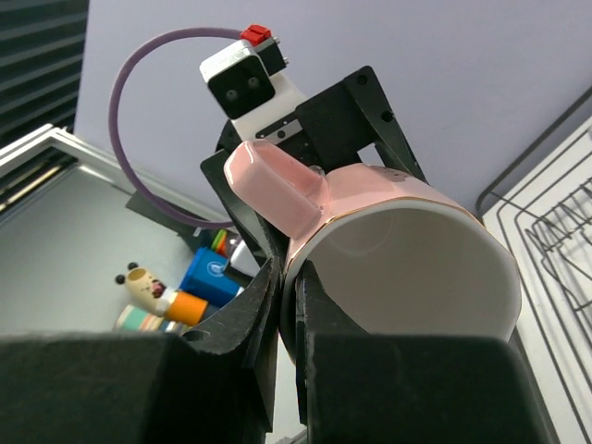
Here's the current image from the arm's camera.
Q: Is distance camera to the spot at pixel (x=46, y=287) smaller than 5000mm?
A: Yes
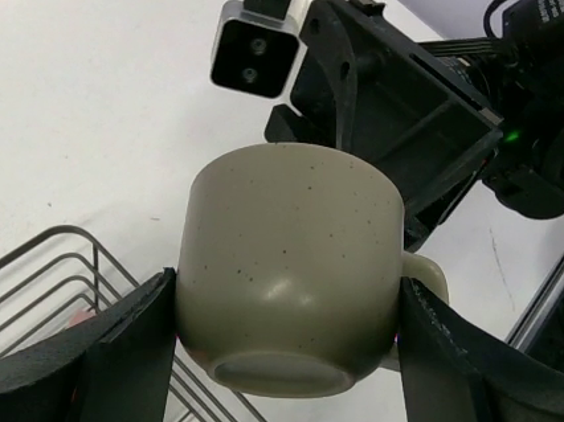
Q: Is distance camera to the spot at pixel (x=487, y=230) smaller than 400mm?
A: No
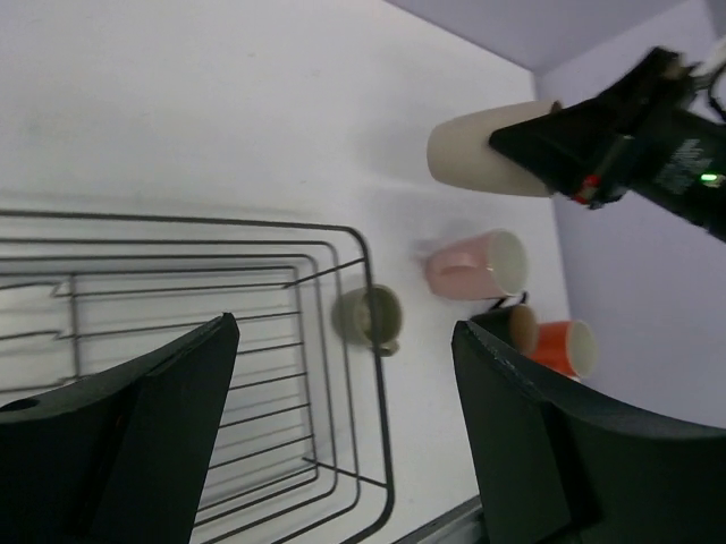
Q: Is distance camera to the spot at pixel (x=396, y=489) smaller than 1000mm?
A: Yes
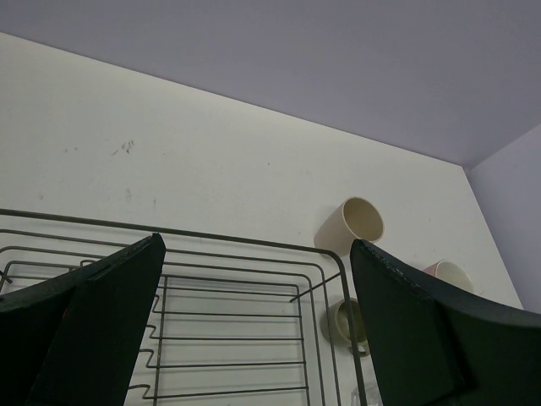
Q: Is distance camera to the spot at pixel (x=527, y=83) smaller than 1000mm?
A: Yes
